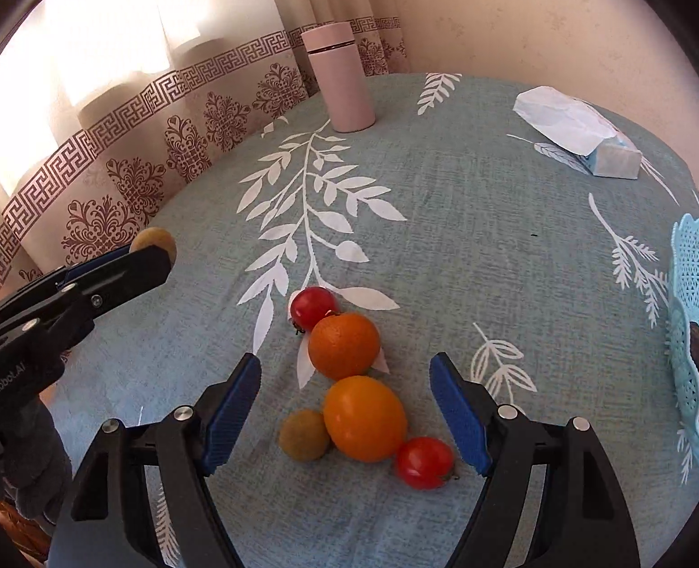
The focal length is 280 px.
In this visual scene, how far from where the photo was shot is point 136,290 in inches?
3.56

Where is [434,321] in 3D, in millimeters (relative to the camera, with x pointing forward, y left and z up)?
(161, -51, -22)

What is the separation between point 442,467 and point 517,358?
3.00 inches

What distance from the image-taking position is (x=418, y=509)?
98mm

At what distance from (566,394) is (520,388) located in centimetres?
3.1

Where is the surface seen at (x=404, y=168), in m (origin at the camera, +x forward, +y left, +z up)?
(0.254, -0.055, 0.114)

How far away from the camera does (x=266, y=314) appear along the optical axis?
191 millimetres

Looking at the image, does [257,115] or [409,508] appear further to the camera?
[257,115]

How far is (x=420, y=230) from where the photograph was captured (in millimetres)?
206

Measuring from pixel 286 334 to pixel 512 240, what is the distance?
0.577ft

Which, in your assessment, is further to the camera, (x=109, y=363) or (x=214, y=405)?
(x=109, y=363)

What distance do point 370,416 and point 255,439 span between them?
0.08 m

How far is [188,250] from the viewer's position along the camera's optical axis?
0.26m

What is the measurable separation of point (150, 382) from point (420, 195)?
0.28m

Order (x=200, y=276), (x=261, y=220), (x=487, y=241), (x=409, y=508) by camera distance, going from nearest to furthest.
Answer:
(x=409, y=508)
(x=487, y=241)
(x=200, y=276)
(x=261, y=220)

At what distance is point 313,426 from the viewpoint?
0.12 metres

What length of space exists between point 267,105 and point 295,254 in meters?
0.46

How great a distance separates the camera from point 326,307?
162 mm

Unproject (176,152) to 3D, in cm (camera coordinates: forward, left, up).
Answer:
(33.1, 26.6, 20.5)

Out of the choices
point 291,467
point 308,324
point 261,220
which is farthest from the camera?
point 261,220

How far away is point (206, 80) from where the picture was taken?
1.174 ft

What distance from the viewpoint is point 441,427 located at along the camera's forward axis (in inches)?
4.86

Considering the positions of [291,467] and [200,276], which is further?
[200,276]
